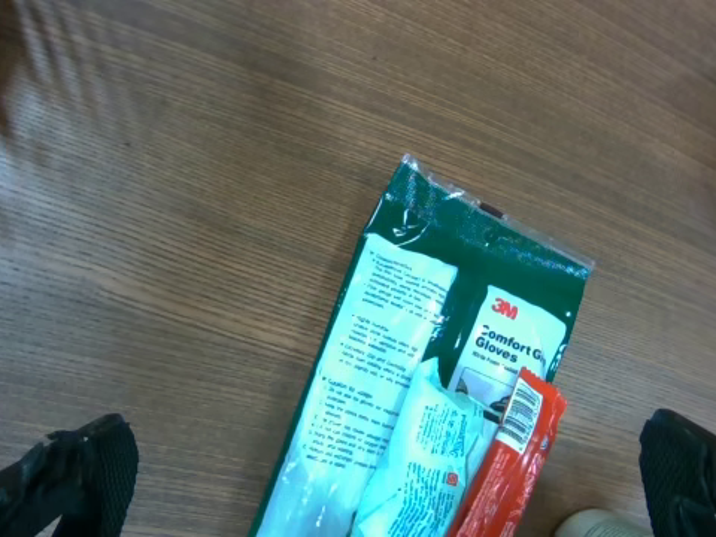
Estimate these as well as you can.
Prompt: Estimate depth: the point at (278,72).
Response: Around 26.4 centimeters.

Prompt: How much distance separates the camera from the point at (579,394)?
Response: Roughly 28.6 centimeters.

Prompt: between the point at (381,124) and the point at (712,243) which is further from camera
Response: the point at (712,243)

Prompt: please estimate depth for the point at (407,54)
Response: Close to 28.7 centimeters.

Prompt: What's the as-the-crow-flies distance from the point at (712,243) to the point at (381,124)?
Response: Around 25.8 centimeters, point to point.

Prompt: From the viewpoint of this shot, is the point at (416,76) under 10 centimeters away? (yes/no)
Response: No

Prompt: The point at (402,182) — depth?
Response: 25.9 centimeters or so.

